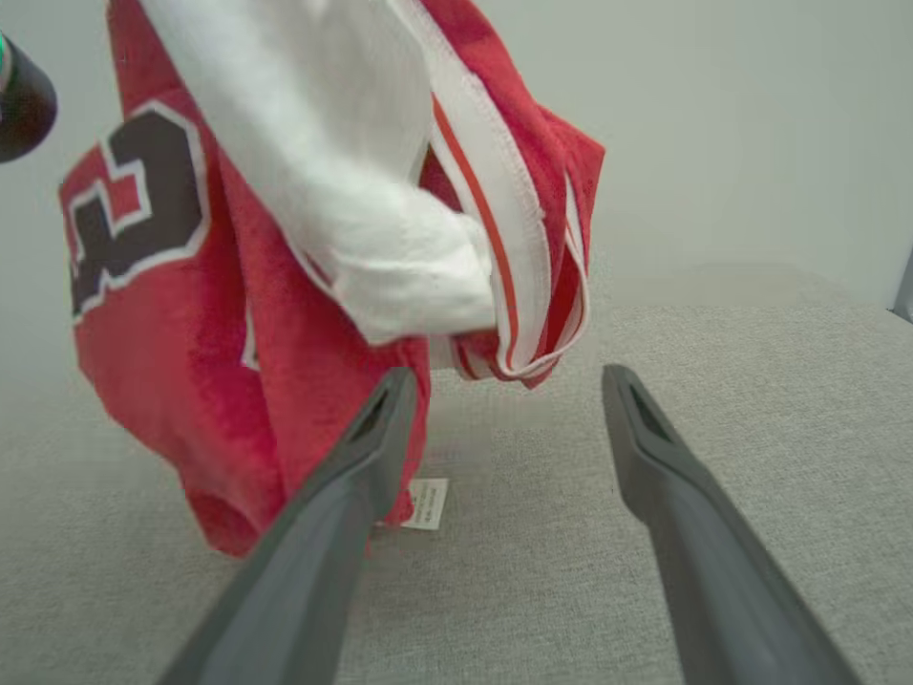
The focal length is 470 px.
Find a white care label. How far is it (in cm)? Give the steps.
Location: (429, 488)
Edges: (421, 529), (429, 479)
Size in pixels = sqrt((429 - 421)**2 + (529 - 479)**2) = 51 px
Physical size ~ 2.7 cm
Distance from the camera = focal length * physical size / size in pixels = 470 * 2.7 / 51 = 24.9 cm
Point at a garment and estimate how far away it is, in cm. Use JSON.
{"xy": [234, 369], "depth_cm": 12.7}
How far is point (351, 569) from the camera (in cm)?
7.2
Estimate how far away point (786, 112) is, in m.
0.672
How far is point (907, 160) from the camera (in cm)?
71.6
